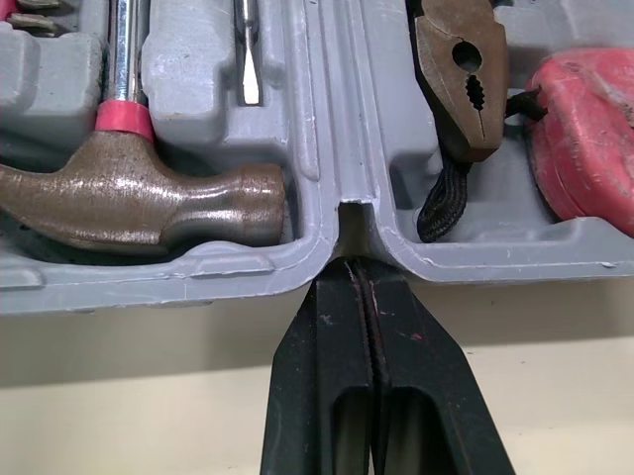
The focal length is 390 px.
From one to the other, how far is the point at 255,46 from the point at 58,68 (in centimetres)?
4.6

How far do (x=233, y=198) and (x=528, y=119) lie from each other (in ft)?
0.296

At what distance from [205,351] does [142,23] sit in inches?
3.37

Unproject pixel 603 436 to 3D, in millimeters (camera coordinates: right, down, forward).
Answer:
(70, 49, 94)

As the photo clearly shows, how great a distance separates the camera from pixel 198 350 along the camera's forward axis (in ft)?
0.304

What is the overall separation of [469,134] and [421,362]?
0.061m

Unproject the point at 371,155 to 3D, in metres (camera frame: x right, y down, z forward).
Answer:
(0.012, -0.019, 0.089)

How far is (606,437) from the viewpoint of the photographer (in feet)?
0.308

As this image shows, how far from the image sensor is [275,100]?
0.311ft

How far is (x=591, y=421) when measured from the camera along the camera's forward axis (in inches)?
3.71

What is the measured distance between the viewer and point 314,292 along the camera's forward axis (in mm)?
78

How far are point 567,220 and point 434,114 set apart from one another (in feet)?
0.149

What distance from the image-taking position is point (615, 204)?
0.299ft

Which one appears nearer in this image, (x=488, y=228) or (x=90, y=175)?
(x=90, y=175)

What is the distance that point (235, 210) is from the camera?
3.29 inches

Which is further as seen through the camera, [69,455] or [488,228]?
[488,228]

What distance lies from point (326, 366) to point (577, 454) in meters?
0.076

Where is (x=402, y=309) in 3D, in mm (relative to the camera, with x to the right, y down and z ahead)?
(15, 13, 71)

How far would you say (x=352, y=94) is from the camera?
0.306 ft

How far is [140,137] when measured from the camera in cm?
8.9
